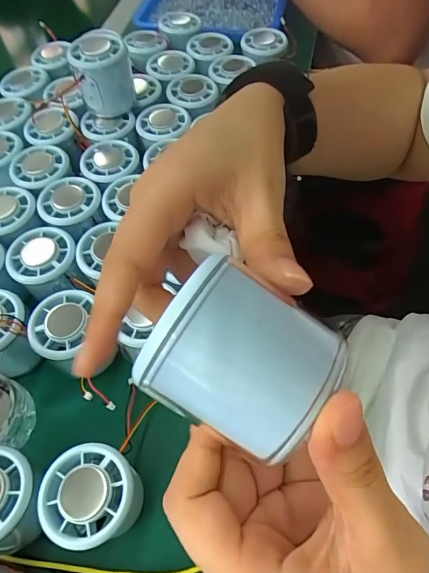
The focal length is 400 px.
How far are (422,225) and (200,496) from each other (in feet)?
3.64

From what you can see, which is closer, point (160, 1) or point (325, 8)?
point (325, 8)

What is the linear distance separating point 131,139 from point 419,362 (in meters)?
0.37

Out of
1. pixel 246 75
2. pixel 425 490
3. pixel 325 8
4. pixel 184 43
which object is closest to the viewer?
pixel 246 75

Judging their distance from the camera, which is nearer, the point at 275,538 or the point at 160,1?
the point at 275,538

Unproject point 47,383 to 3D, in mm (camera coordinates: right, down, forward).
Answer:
(-140, 81, 333)

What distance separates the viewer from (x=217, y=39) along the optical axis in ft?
1.59

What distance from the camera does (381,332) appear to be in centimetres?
47.1

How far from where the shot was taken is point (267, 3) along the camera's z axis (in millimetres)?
627

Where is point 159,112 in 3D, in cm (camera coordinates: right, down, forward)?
(-5.7, -18.2, 41.7)

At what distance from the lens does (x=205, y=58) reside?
1.555 ft

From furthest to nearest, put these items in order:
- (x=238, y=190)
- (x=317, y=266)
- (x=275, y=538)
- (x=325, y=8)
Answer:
(x=317, y=266)
(x=325, y=8)
(x=238, y=190)
(x=275, y=538)

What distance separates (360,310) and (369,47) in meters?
0.78

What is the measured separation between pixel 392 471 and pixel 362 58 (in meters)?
0.52

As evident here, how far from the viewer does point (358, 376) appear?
0.45m

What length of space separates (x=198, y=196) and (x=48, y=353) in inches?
7.41

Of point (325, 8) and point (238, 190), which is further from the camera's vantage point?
point (325, 8)

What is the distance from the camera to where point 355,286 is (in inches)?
45.69

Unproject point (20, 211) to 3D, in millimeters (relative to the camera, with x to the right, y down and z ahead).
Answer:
(-175, -68, 360)

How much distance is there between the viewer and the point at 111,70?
1.294 ft

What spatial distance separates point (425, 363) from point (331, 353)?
314mm

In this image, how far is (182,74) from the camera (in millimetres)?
450

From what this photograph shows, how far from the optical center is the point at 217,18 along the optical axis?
605 millimetres
